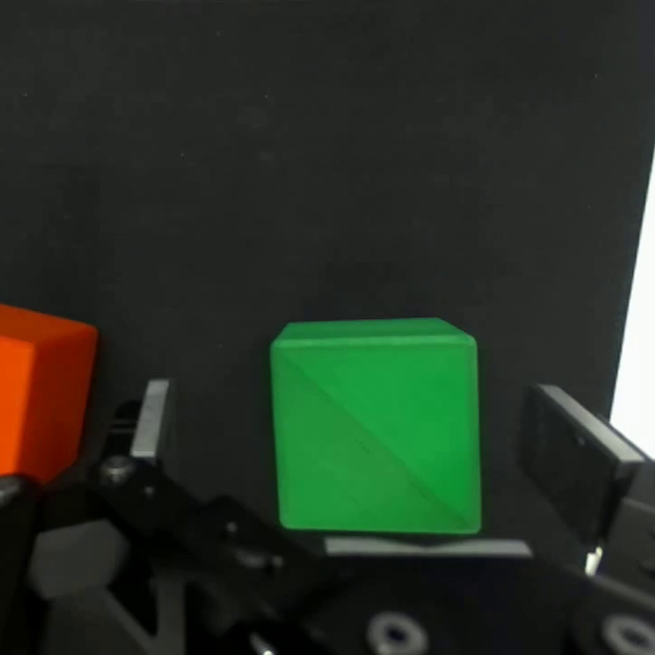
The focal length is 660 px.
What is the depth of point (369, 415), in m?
0.17
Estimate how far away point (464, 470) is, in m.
0.16
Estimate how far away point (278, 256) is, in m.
0.22
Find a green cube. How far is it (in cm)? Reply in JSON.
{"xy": [374, 378], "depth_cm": 16.5}
